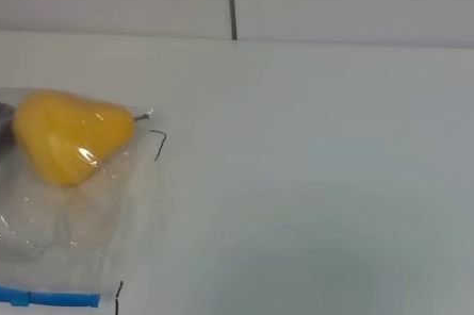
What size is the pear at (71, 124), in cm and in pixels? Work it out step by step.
Real size ≈ 7.3 cm
Endpoints: (31, 160), (97, 101)
Size in the image = √((97 - 31)² + (160 - 101)²) = 89 px
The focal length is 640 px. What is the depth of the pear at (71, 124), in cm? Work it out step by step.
Depth = focal length · real size / size in the image = 640 · 7.3 / 89 = 52.5 cm
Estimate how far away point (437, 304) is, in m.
0.458
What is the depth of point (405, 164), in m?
0.559
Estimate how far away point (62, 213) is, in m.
0.524
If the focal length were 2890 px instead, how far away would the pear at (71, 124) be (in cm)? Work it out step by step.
Depth = focal length · real size / size in the image = 2890 · 7.3 / 89 = 237.0 cm
